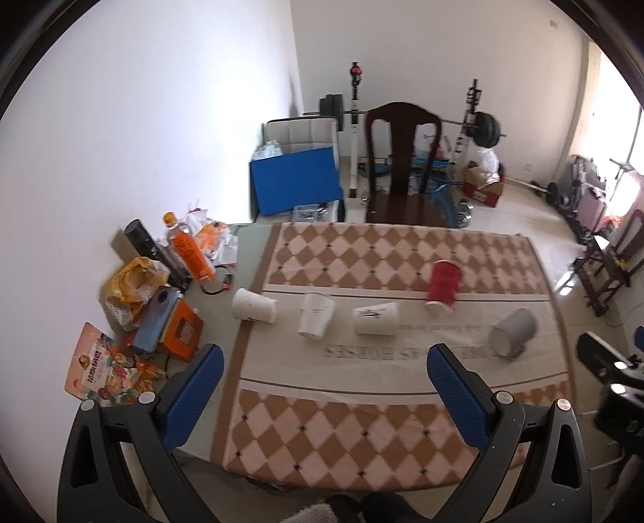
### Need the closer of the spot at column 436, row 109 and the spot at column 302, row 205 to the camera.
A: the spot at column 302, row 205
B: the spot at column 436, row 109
A

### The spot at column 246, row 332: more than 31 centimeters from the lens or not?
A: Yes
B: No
A

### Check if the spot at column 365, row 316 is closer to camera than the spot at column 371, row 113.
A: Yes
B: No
A

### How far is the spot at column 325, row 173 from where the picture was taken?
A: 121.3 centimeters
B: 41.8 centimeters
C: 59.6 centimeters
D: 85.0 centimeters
A

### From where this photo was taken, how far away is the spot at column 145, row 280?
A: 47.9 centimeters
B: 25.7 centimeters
A

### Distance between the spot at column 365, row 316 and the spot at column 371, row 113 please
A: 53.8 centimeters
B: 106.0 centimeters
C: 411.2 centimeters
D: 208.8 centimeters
B

